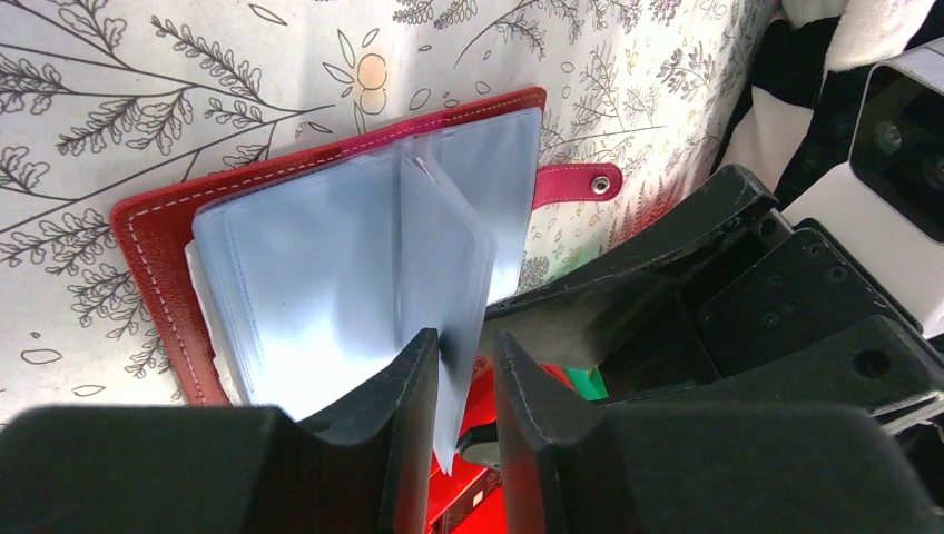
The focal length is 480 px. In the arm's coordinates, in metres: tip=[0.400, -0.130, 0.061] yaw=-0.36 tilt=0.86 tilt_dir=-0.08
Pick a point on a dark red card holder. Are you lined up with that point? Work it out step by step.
Dark red card holder: at (151, 217)
Where the gripper would land if lowered vertically: (421, 302)
Error right in the image ≈ -0.057 m
Error up in the image ≈ 0.049 m
Image right, in the arm's axes = (cos(yaw), sin(yaw)) = (cos(-0.36), sin(-0.36)) = (0.936, -0.352)
Image up, in the arm's axes = (-sin(yaw), cos(yaw)) = (0.352, 0.936)
Move = error right · image right + error up · image up = -0.057 · (0.936, -0.352) + 0.049 · (0.352, 0.936) = (-0.036, 0.066) m
New position = tip + move = (0.400, -0.130) + (-0.036, 0.066) = (0.364, -0.064) m
Length of the move = √((-0.036)² + 0.066²) = 0.075 m
Lined up (within 0.02 m)? 0.075 ≥ 0.02, so no
